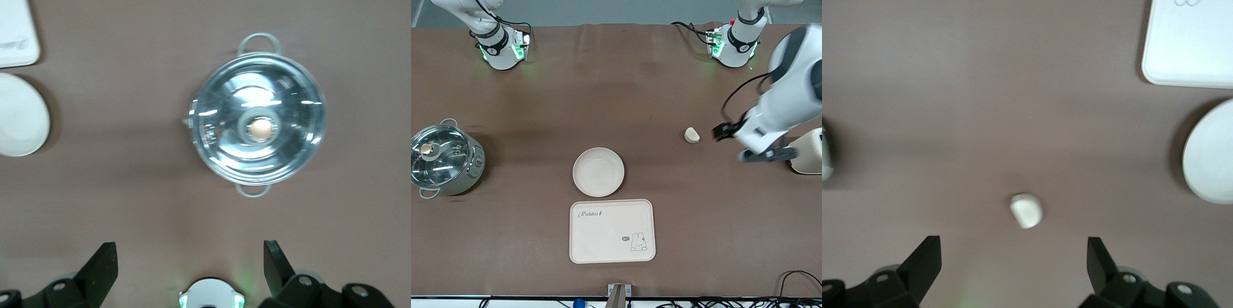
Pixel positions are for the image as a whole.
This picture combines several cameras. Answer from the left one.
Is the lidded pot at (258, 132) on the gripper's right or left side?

right

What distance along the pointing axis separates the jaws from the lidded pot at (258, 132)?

9.5 in

